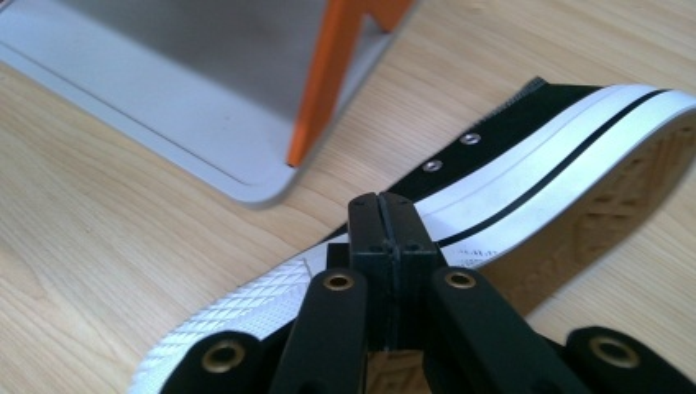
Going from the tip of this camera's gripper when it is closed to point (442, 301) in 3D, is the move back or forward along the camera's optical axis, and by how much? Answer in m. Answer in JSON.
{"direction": "back", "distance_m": 0.049}

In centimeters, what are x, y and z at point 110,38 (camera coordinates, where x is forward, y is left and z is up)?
(23.0, 15.4, 10.3)

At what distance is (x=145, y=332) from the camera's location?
17.9 centimetres

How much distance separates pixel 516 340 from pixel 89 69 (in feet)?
0.89

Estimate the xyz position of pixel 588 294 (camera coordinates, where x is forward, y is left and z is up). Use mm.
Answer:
(185, -126, -51)

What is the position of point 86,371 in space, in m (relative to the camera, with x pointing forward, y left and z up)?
(0.174, 0.128, -0.086)

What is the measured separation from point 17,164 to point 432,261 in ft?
0.83

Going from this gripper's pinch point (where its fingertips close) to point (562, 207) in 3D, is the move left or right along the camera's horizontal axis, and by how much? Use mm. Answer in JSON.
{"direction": "right", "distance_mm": 60}

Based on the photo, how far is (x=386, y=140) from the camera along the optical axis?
8.42 inches

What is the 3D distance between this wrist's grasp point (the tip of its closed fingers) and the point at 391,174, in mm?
97

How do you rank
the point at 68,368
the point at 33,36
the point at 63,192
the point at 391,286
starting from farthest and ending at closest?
1. the point at 33,36
2. the point at 63,192
3. the point at 68,368
4. the point at 391,286

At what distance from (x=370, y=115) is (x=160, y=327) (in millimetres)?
164

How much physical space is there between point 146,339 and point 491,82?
245mm

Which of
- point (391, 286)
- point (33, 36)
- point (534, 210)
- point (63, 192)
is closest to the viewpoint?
point (391, 286)

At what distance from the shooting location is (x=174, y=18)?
0.765ft

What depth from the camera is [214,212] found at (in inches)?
7.86

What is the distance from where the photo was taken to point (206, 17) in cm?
23.3

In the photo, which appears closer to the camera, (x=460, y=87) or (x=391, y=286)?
(x=391, y=286)

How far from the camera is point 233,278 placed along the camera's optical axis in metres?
0.19

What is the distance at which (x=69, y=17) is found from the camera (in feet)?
0.78

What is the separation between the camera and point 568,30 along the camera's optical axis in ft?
0.79

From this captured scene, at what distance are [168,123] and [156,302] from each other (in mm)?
100

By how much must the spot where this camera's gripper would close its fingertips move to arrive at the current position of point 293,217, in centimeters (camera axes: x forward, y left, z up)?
(8.6, 3.9, -0.5)

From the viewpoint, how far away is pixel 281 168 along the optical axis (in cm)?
19.5

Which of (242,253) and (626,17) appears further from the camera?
(626,17)

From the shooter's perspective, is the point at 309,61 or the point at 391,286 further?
the point at 309,61

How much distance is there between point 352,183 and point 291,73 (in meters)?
0.08
